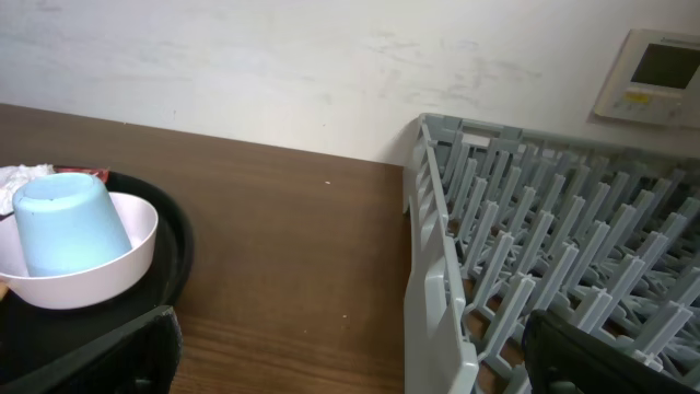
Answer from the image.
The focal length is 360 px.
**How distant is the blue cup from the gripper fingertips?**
26.3 cm

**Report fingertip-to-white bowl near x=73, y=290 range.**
26.9 cm

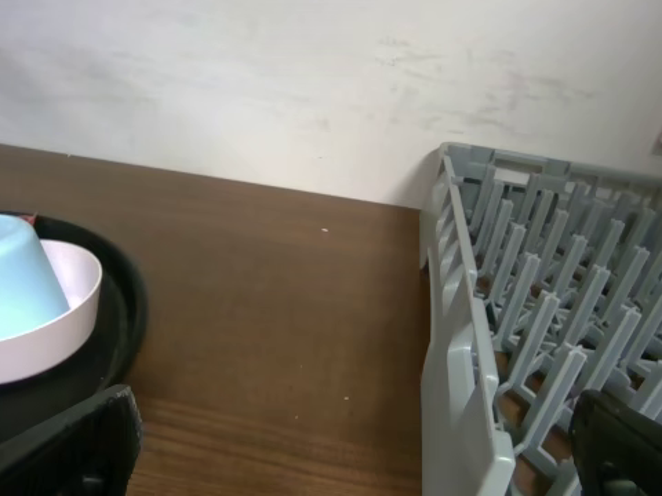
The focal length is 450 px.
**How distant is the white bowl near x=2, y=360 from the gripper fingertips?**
26.7 cm

